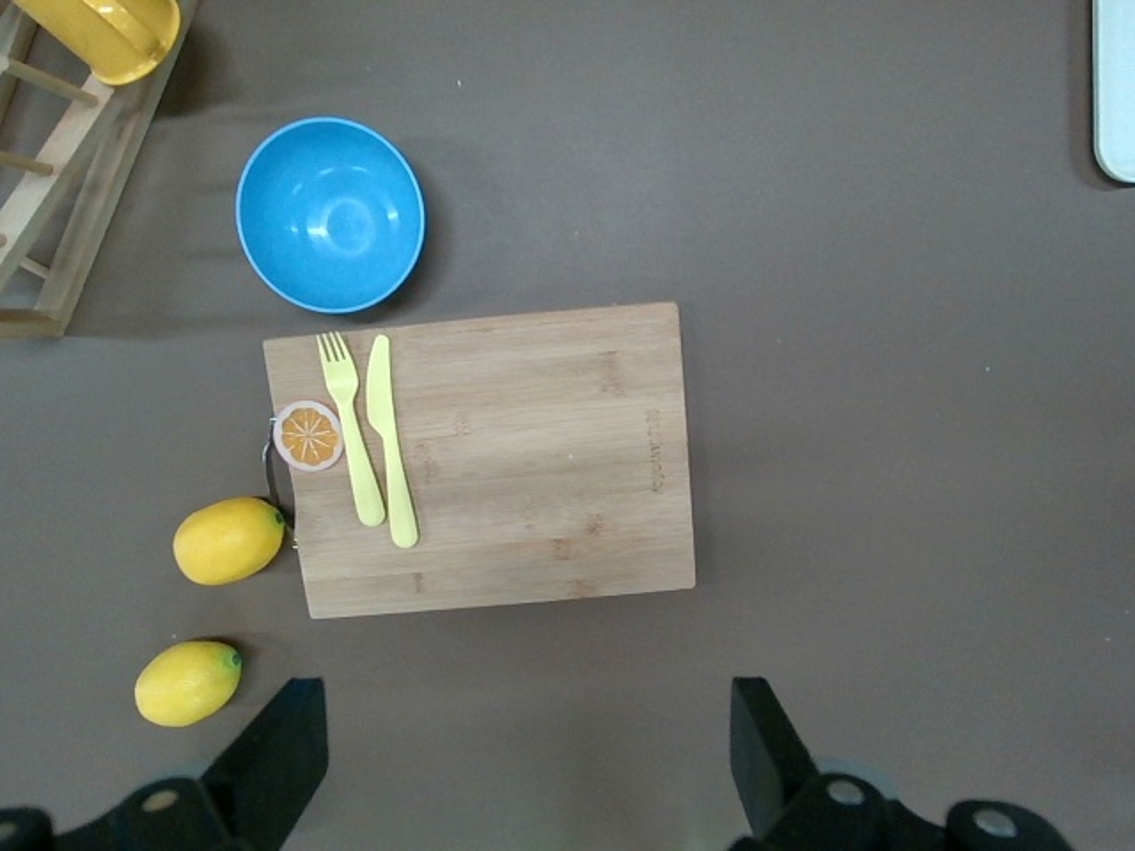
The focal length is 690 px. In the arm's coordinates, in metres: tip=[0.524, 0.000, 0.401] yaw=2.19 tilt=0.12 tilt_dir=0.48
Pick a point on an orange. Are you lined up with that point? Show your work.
Orange: pixel (305, 433)
Spot straight below the gripper: (568, 409)
Gap right in the image ≈ -0.212 m
Gap up in the image ≈ -0.015 m
Image right, in the arm's axes = (cos(yaw), sin(yaw)) = (cos(2.19), sin(2.19)) = (-0.580, 0.814)
Image up, in the arm's axes = (-sin(yaw), cos(yaw)) = (-0.814, -0.580)
Move = gap right · image right + gap up · image up = -0.212 · (-0.580, 0.814) + (-0.015) · (-0.814, -0.580) = (0.135, -0.164) m
Target = tip + move = (0.524, 0.000) + (0.135, -0.164) = (0.659, -0.164) m
Distance to move = √(0.135² + (-0.164)²) = 0.212 m
Lined up (within 0.02 m)? 0.212 ≥ 0.02, so no
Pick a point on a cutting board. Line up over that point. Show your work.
Cutting board: pixel (541, 421)
Spot straight below the gripper: (568, 409)
Gap right in the image ≈ -0.021 m
Gap up in the image ≈ -0.009 m
Image right, in the arm's axes = (cos(yaw), sin(yaw)) = (cos(2.19), sin(2.19)) = (-0.580, 0.814)
Image up, in the arm's axes = (-sin(yaw), cos(yaw)) = (-0.814, -0.580)
Move = gap right · image right + gap up · image up = -0.021 · (-0.580, 0.814) + (-0.009) · (-0.814, -0.580) = (0.020, -0.012) m
Target = tip + move = (0.524, 0.000) + (0.020, -0.012) = (0.544, -0.012) m
Distance to move = √(0.020² + (-0.012)²) = 0.023 m
Already lined up (within 0.02 m)? 0.023 ≥ 0.02, so no
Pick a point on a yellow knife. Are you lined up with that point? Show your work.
Yellow knife: pixel (380, 389)
Spot straight below the gripper: (568, 409)
Gap right in the image ≈ -0.150 m
Gap up in the image ≈ 0.019 m
Image right, in the arm's axes = (cos(yaw), sin(yaw)) = (cos(2.19), sin(2.19)) = (-0.580, 0.814)
Image up, in the arm's axes = (-sin(yaw), cos(yaw)) = (-0.814, -0.580)
Move = gap right · image right + gap up · image up = -0.150 · (-0.580, 0.814) + 0.019 · (-0.814, -0.580) = (0.072, -0.133) m
Target = tip + move = (0.524, 0.000) + (0.072, -0.133) = (0.596, -0.133) m
Distance to move = √(0.072² + (-0.133)²) = 0.151 m
Lined up (within 0.02 m)? 0.151 ≥ 0.02, so no
